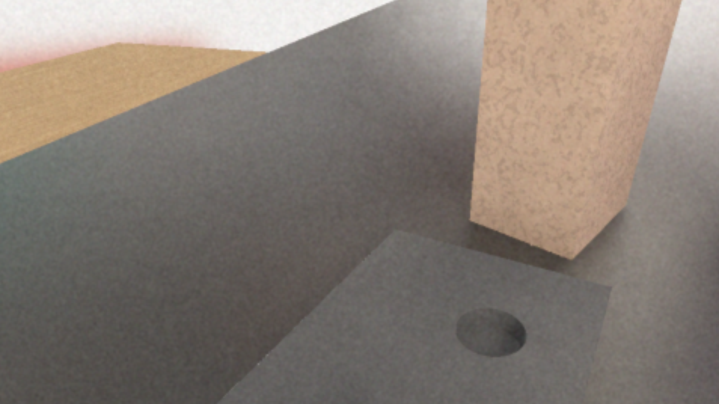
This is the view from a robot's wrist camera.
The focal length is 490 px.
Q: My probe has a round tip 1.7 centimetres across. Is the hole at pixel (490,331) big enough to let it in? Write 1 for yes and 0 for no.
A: 1
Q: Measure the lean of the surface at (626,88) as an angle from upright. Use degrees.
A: 0
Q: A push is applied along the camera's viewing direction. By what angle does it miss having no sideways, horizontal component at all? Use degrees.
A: 62
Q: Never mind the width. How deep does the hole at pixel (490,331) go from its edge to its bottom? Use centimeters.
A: 1.0
